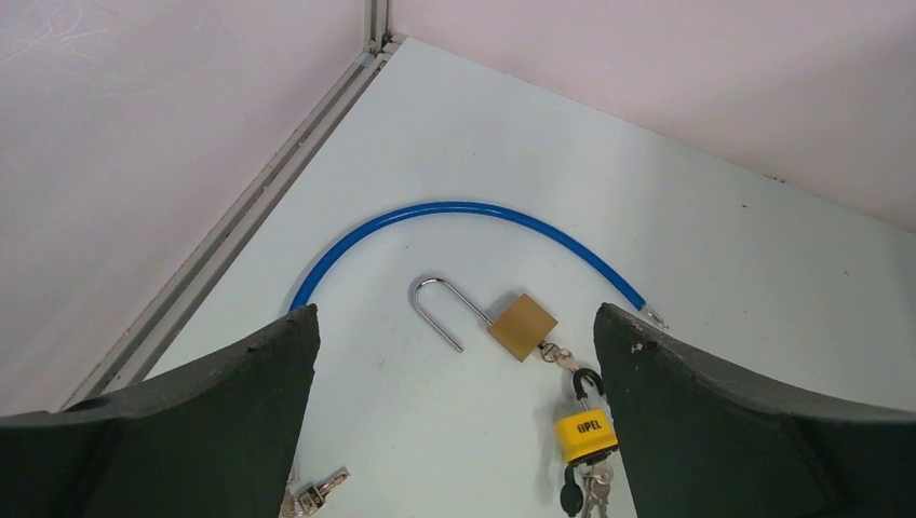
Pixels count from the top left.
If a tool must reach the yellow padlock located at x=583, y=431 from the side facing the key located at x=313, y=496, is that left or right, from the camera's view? Left.
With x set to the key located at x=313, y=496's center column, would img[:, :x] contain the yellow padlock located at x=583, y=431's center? No.
